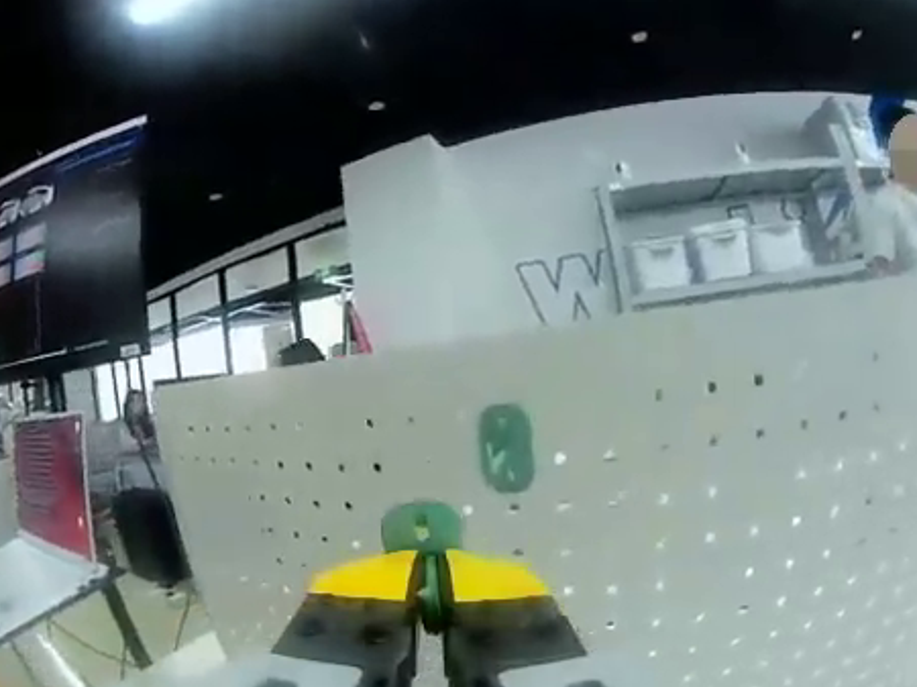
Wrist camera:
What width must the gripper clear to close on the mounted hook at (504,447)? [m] About 0.028 meters, judging by the image.
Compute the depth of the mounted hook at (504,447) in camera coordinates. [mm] About 209 millimeters from the camera.
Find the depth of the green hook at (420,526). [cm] The green hook at (420,526) sits about 12.2 centimeters away.
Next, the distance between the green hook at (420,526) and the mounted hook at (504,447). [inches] Approximately 3.8 inches.
